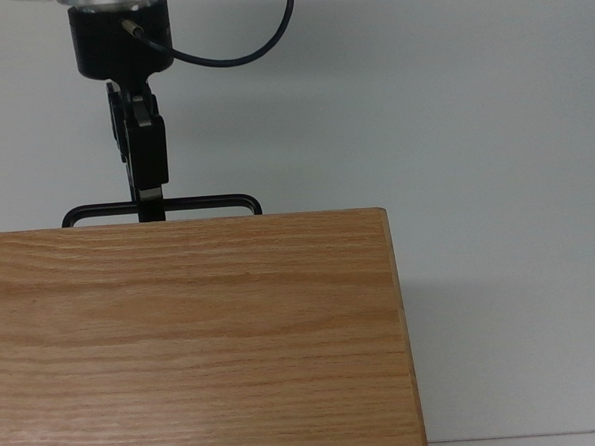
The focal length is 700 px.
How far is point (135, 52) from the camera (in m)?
0.517
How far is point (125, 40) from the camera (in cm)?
51.1
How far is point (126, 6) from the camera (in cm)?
50.9
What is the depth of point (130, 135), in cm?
50.5
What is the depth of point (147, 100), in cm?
52.7
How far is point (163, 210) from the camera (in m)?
0.573
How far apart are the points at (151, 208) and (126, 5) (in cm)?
16.0
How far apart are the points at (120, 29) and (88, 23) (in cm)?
2.4
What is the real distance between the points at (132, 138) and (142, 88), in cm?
4.3
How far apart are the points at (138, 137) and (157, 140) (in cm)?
1.5
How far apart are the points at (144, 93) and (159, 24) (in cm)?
5.3
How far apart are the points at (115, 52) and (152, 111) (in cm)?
6.0
